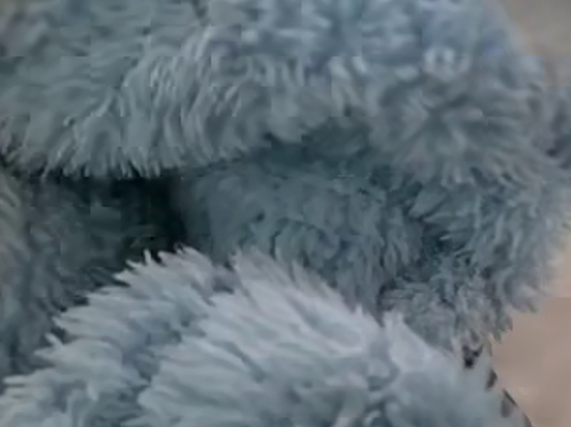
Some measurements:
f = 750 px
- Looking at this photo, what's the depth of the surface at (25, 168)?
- Roughly 6.8cm.
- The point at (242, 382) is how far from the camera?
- Roughly 5.5cm.
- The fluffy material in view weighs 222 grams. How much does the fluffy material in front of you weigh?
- It weighs 222 grams.
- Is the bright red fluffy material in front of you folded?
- It's folded, but it's blue-grey, not red.
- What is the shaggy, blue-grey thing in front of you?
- It looks like a piece of soft, fluffy fabric or plush, though I can't tell exactly what item it is.
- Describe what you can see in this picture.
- A close-up of fluffy, blue-grey material with thick folds fills most of the view, with a plain pinkish-beige area at the right edge.
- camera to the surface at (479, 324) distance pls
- Roughly 7.1cm.
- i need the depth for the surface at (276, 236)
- Roughly 6.8cm.
